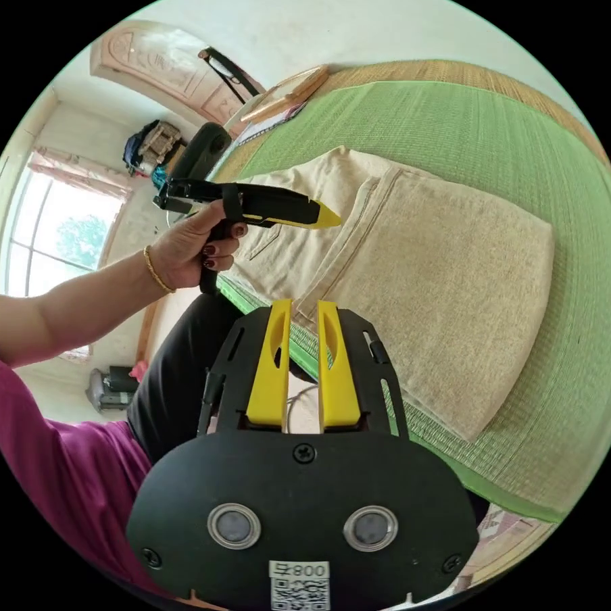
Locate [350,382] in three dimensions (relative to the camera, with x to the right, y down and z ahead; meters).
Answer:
(0.018, 0.031, 0.072)

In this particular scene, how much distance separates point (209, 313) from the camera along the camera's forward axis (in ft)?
1.388

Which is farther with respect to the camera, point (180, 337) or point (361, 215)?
point (180, 337)

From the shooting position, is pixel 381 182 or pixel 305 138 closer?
pixel 381 182

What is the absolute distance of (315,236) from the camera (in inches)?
12.77

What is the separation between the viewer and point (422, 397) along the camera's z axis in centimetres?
18.4

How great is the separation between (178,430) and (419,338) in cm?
44.4

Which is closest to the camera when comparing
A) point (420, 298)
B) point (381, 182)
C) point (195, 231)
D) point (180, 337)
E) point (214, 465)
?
point (214, 465)

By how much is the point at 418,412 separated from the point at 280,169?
627 mm

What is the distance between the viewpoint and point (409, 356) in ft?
0.670

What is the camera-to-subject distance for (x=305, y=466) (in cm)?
4.1

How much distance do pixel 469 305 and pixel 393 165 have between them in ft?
0.831

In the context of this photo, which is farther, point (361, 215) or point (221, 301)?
point (221, 301)

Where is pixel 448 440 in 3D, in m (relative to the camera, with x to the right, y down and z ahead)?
(0.169, 0.158, 0.151)

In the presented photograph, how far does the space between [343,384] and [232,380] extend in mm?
44

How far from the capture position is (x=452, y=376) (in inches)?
6.71

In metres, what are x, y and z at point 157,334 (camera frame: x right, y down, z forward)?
(-2.556, 0.484, 2.692)

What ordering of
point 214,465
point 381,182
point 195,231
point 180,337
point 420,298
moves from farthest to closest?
point 180,337, point 381,182, point 420,298, point 195,231, point 214,465

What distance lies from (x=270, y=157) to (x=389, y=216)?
52.4 centimetres

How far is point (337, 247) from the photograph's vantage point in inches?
11.48

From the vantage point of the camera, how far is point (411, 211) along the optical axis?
0.762 feet

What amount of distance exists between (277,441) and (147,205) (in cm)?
358.7

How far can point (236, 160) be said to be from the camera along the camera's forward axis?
0.695 metres
